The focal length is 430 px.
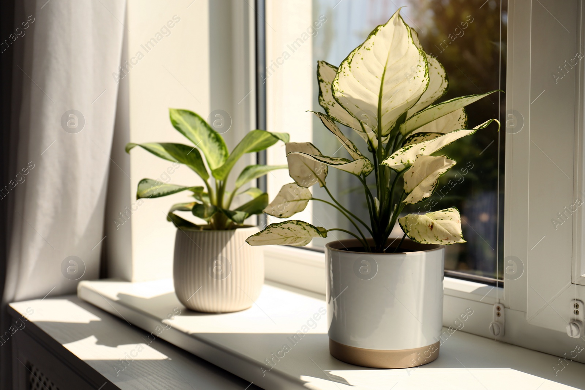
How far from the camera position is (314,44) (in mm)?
1069

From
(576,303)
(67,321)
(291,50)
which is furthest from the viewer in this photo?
(291,50)

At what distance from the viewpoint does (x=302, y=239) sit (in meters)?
0.56

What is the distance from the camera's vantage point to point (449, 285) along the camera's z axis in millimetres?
746

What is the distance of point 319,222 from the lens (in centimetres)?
107

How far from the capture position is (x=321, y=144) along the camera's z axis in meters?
1.07

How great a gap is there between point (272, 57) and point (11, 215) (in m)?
0.77

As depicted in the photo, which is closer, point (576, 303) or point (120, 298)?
point (576, 303)

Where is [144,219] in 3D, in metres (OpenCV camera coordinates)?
(-0.37, 0.06, 1.08)

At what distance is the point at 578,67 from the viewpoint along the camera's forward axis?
21.8 inches

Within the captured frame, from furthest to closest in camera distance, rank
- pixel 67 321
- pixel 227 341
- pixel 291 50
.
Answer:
pixel 291 50, pixel 67 321, pixel 227 341

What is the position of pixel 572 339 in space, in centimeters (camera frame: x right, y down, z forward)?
(38, 20, 59)

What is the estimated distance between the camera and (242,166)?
1208mm

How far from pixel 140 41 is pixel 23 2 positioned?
27 centimetres

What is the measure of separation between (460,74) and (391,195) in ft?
1.08

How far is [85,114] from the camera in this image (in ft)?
3.37

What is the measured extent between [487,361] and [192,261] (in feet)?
1.71

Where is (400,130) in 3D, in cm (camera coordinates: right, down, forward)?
(14, -8, 56)

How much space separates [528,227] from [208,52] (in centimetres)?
91

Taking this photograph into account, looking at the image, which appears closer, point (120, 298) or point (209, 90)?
point (120, 298)

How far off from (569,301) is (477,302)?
144 mm

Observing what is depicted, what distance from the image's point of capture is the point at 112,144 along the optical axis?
1.11 m

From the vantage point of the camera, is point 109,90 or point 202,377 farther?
point 109,90
